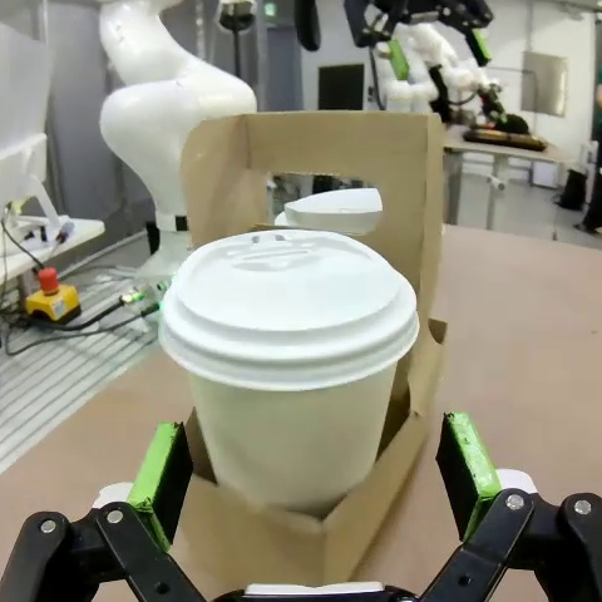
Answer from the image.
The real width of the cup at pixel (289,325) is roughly 8.6 cm.
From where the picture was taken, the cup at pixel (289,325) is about 12.9 cm away.
